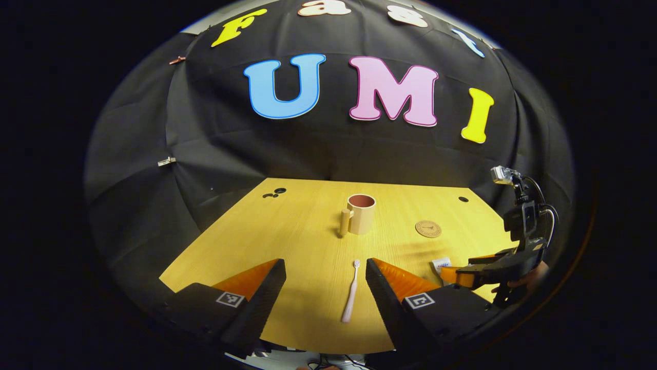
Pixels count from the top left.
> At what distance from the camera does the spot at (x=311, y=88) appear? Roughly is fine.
The camera is 49 cm from the spot at (x=311, y=88).
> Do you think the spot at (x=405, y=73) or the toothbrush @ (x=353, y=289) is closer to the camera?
The toothbrush @ (x=353, y=289).
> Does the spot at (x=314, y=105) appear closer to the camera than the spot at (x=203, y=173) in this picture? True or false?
true
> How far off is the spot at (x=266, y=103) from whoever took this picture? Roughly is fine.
Roughly 53 cm.
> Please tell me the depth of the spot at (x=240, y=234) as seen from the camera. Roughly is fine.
Roughly 40 cm.
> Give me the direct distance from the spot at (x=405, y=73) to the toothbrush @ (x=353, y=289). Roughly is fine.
My estimate is 76 cm.
